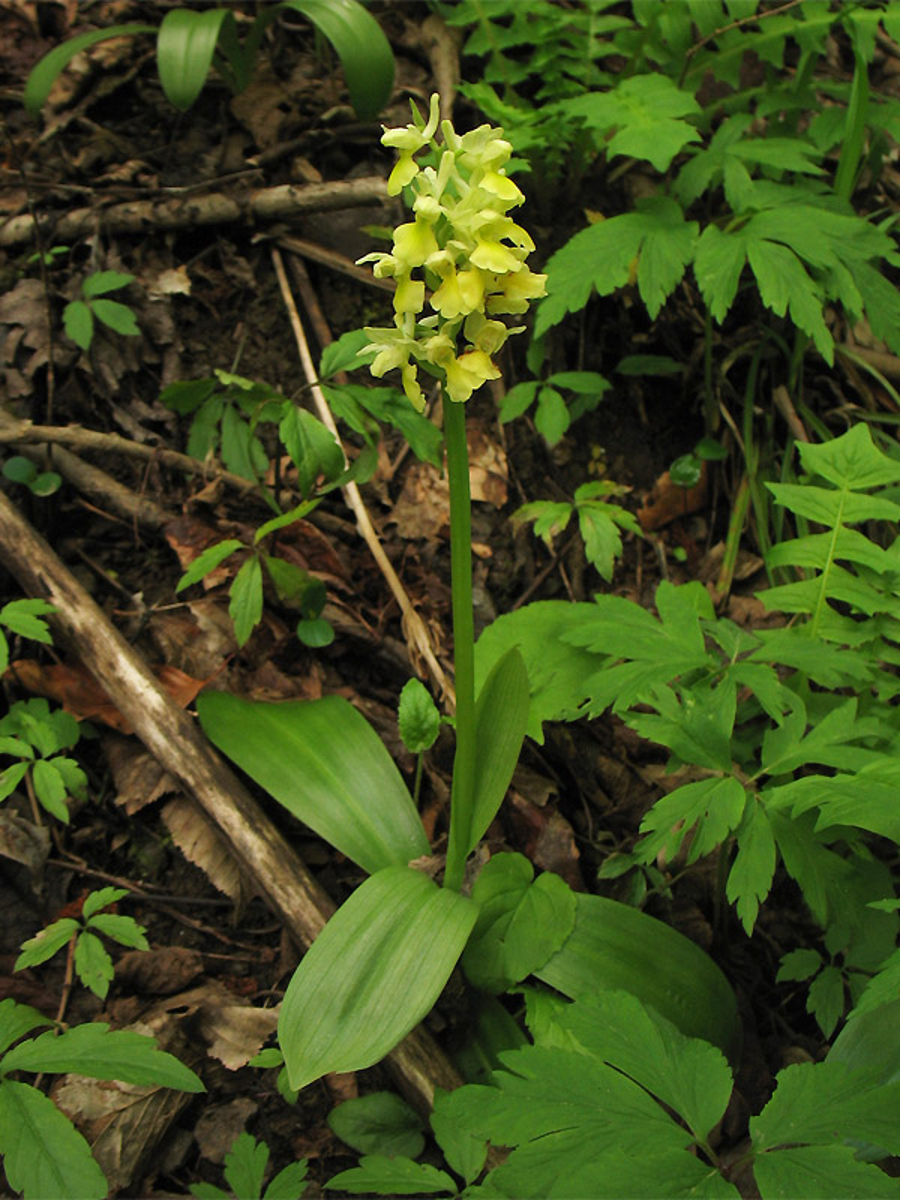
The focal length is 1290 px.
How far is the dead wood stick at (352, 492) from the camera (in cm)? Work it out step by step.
Edges: (271, 256), (450, 711)
Actual size ≈ 17.8 cm
Size in the image = √((450 - 271)² + (711 - 256)²) = 489 px
Depth = focal length · actual size / size in the image = 1290 · 17.8 / 489 = 47.0 cm
